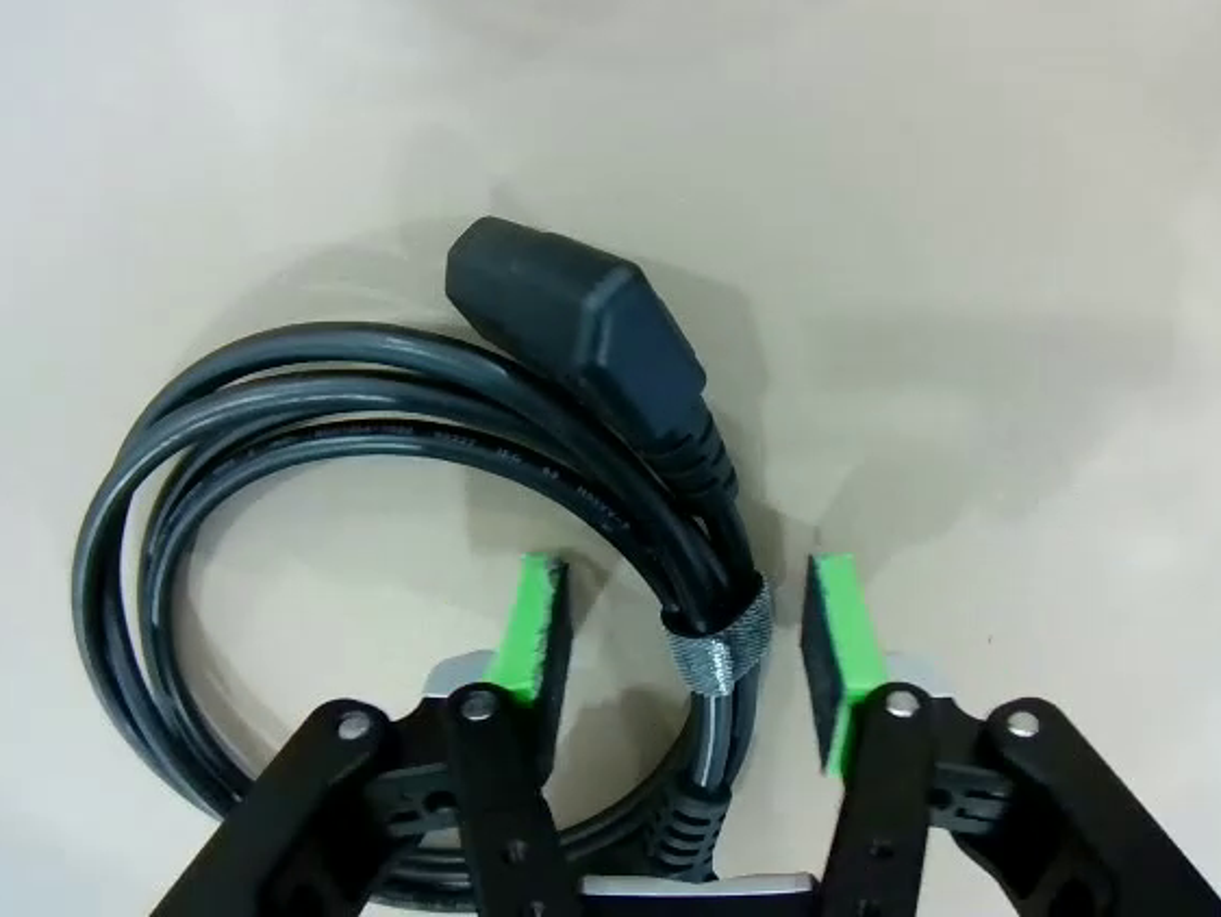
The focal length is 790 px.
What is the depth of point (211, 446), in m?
0.136
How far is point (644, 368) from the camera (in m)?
0.107
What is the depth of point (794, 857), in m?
0.179
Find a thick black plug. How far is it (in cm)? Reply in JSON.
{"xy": [565, 307], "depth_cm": 10.2}
